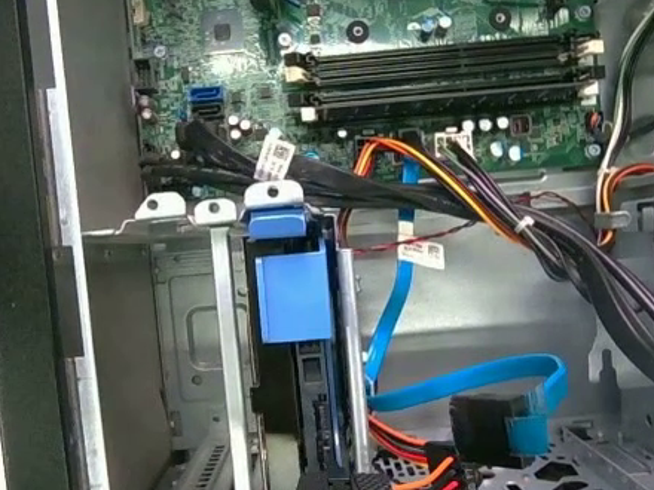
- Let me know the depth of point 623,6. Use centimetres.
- 33.1 cm
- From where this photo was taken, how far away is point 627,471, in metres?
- 0.281 m
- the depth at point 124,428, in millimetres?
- 238 mm
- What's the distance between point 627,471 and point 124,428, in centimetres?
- 23.4 cm
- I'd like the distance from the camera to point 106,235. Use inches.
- 7.0 in
